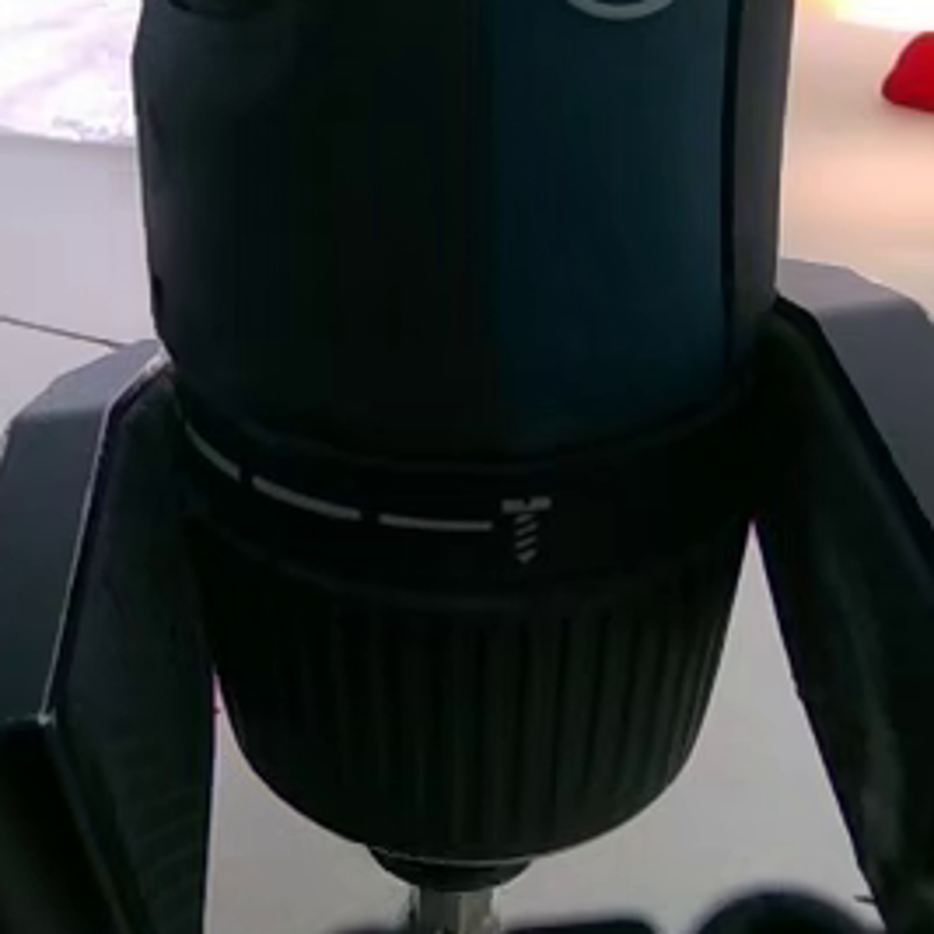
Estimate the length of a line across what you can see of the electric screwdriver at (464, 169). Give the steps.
Physical size ~ 3.7 cm
Edge pixels: (145, 169), (778, 169)
Apparent size = 778 - 145 = 633 px
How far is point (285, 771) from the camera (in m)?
0.096
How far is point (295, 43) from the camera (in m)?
0.070
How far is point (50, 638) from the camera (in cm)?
6.6
